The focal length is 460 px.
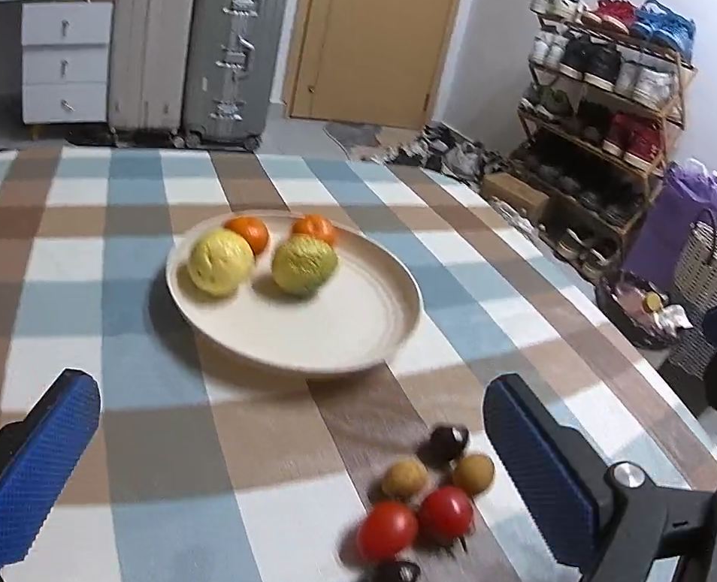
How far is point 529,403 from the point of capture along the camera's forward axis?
10.2cm

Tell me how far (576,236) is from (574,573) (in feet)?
5.363

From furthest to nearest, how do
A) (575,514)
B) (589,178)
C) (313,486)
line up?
(589,178) → (313,486) → (575,514)

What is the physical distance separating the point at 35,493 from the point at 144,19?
173.2cm

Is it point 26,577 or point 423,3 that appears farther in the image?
point 423,3

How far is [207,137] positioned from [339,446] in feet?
5.543

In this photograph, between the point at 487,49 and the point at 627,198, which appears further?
the point at 487,49

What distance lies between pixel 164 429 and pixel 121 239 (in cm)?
20.9

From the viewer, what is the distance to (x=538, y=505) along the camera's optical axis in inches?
3.44

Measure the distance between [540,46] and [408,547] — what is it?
6.167ft

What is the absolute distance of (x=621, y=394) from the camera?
0.372 metres

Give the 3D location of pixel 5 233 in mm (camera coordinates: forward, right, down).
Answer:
(330, -319, -45)

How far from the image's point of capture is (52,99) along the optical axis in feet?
4.397

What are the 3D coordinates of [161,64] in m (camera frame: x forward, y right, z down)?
(1.446, -0.710, -0.830)

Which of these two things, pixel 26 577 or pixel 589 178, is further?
pixel 589 178

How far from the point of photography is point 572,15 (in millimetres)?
1428

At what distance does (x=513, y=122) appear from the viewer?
2197mm

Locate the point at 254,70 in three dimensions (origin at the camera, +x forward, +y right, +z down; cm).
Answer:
(160.1, -38.5, -84.7)

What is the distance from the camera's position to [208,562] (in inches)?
7.40

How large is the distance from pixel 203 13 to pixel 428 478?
1703 mm

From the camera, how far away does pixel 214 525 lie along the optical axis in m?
0.205

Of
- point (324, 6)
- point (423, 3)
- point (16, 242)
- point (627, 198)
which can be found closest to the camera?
point (16, 242)

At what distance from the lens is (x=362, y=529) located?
8.22 inches
